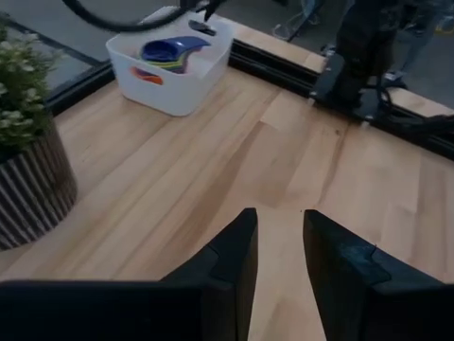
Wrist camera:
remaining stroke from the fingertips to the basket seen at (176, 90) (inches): 14.2
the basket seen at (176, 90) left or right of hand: left
